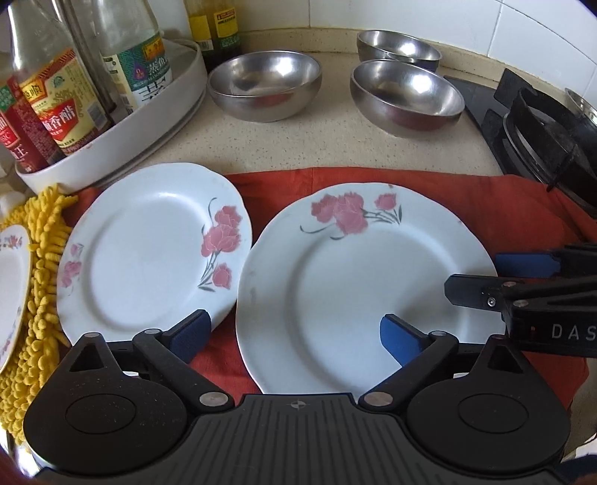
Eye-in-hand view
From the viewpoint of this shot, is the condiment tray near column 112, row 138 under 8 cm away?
No
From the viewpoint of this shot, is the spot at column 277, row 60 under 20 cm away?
No
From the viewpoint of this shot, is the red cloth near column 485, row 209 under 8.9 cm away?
No
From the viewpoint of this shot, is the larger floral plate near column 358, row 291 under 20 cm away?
Yes
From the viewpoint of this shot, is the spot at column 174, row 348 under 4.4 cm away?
No
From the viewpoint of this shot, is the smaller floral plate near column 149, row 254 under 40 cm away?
Yes
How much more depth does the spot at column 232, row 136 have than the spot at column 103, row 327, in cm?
That's about 9.6 cm.
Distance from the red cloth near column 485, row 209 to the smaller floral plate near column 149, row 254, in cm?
Just about 27.1 cm.
